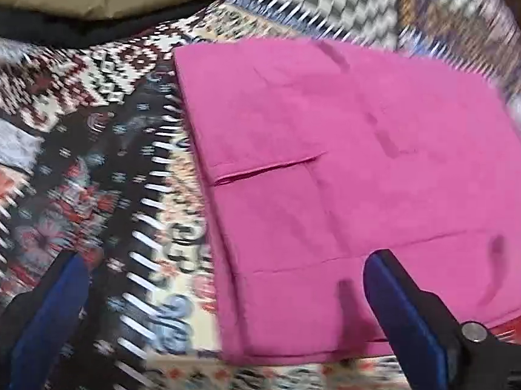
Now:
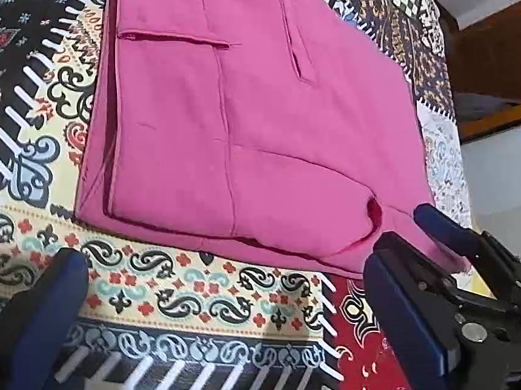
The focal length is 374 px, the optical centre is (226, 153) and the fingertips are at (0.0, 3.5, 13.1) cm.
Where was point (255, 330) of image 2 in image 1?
out of view
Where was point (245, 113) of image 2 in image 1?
[352, 220]
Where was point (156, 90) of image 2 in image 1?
[265, 230]
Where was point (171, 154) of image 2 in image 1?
[295, 282]
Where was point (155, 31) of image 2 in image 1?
[247, 169]
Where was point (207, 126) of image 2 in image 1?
[320, 248]
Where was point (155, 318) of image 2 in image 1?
out of view
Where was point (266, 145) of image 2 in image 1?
[380, 243]
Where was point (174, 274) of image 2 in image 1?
[321, 386]
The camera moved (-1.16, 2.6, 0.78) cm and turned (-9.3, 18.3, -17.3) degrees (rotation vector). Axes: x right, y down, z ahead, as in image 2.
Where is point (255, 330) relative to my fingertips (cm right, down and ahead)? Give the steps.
Match in image 1: out of view, so can't triangulate
Depth: about 12.2 cm
Right of the camera: about 1.0 cm
Down from the camera: about 6.3 cm
Offset = (right, down, depth) - fingertips = (1.0, 6.3, 12.2) - (0.0, 3.5, 13.1) = (1.0, 2.8, -0.9) cm
Would closing now pinch that exact spot? no
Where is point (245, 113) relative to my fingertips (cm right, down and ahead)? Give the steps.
Match in image 1: (352, 220)
Lens distortion: too large to triangulate
Depth: about 16.4 cm
Right of the camera = (x - centre x) * depth / focal length = (245 - 226) * 16.4 / 374 = 0.8 cm
Down from the camera = (y - centre y) * depth / focal length = (113 - 153) * 16.4 / 374 = -1.8 cm
Offset = (right, down, depth) - fingertips = (0.8, -1.8, 16.4) - (0.0, 3.5, 13.1) = (0.8, -5.3, 3.3) cm
Would closing now pinch that exact spot? no
